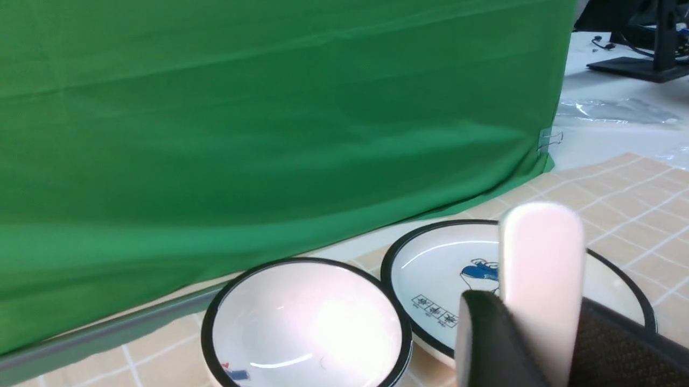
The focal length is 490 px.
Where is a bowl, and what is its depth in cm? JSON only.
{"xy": [307, 327], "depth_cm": 29.5}
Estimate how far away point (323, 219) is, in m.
0.43
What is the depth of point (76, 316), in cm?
32.9
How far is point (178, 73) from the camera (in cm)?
31.9
